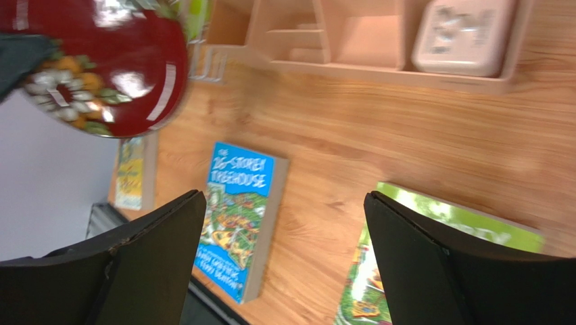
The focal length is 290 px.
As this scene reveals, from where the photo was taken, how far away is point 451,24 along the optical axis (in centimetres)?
22.2

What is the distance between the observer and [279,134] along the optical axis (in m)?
0.399

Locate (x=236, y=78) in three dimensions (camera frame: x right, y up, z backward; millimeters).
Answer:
(-75, 129, -460)

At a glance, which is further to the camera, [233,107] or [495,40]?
[233,107]

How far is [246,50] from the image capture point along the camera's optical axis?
13.14 inches

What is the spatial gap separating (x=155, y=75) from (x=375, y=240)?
23.2 centimetres

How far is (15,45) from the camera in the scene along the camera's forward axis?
234 millimetres

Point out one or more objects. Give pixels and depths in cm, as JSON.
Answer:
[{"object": "red plate", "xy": [108, 68], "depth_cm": 25.7}]

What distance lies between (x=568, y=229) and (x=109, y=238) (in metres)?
0.302

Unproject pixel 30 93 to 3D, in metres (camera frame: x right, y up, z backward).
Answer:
(-0.227, 0.060, -0.258)

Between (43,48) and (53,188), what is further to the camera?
(53,188)

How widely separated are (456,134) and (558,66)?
86 mm

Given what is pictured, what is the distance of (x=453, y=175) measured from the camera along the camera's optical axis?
0.269 m

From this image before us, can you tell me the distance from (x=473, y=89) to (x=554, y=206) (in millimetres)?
111

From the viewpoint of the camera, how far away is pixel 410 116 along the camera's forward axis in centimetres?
29.7

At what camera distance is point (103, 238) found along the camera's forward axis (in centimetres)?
8.6

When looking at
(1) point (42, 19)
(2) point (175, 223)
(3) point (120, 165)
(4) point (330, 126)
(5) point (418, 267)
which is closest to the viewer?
(5) point (418, 267)

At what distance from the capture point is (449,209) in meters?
0.245
